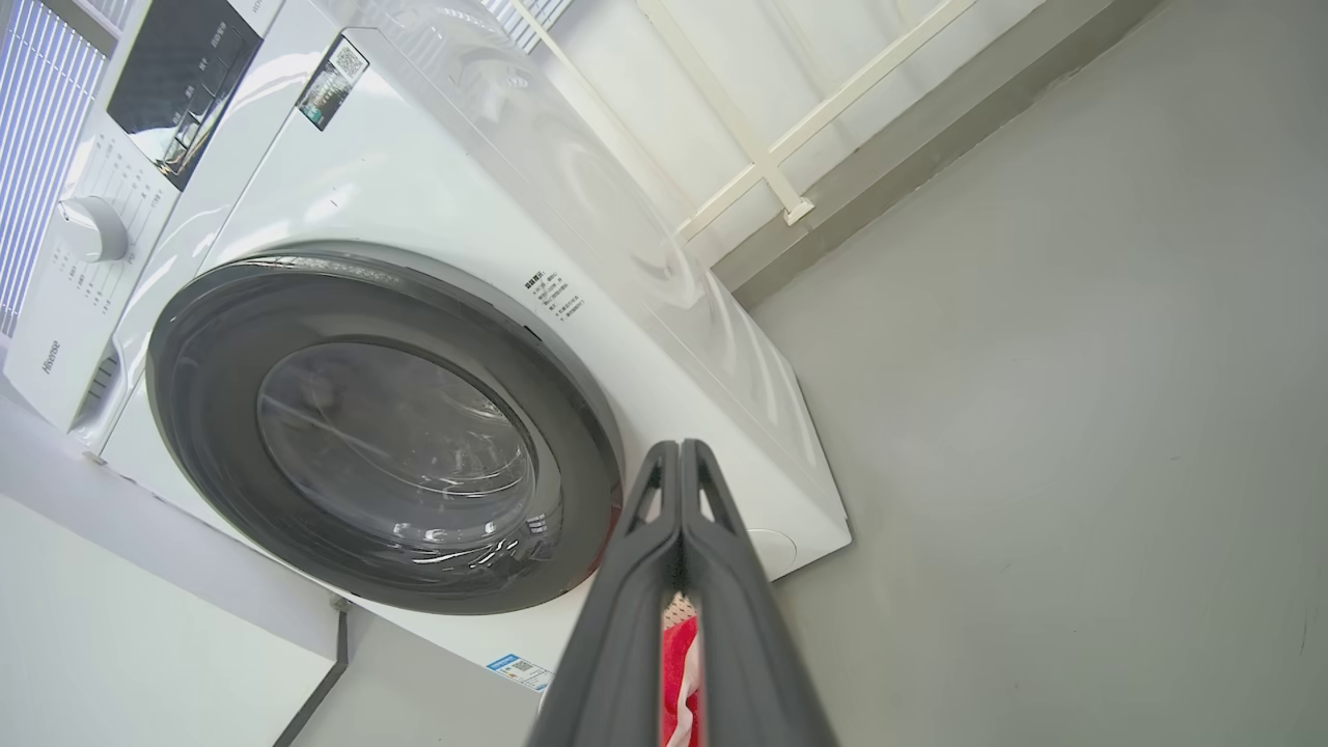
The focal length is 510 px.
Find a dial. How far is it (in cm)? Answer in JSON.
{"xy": [93, 227], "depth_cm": 41.5}
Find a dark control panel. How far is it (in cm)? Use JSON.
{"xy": [183, 84], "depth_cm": 37.2}
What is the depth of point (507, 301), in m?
0.434
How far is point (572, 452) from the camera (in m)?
0.482
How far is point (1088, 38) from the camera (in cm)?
96.1
